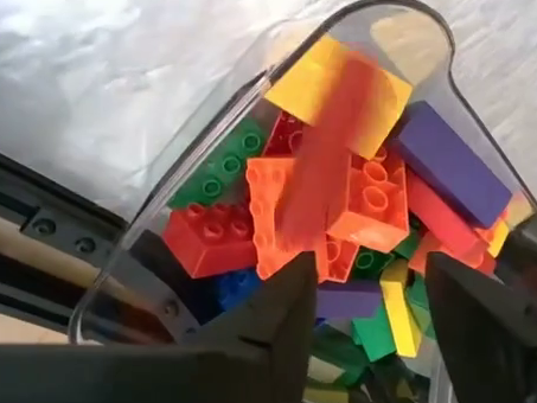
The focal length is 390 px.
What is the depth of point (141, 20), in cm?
17.7
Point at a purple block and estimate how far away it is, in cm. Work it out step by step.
Location: (435, 152)
Edges: (430, 185), (469, 147)
Size in the image = √((469 - 430)² + (185 - 147)²) = 54 px
True size ≈ 2.7 cm
Distance from the camera = focal length × true size / size in the image = 390 × 2.7 / 54 = 19.5 cm
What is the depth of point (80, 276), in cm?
22.0
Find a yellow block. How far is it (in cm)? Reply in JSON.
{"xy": [407, 333], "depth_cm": 27.1}
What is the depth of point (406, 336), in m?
0.273
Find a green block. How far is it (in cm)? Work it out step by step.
Location: (215, 176)
Edges: (192, 203), (261, 128)
Size in the image = √((261 - 192)² + (203 - 128)²) = 102 px
True size ≈ 5.2 cm
Distance from the camera = focal length × true size / size in the image = 390 × 5.2 / 102 = 19.9 cm
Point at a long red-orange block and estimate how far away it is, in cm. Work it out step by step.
Location: (209, 231)
Edges: (167, 245), (253, 232)
Size in the image = √((253 - 167)² + (245 - 232)²) = 87 px
True size ≈ 4.2 cm
Distance from the camera = focal length × true size / size in the image = 390 × 4.2 / 87 = 18.8 cm
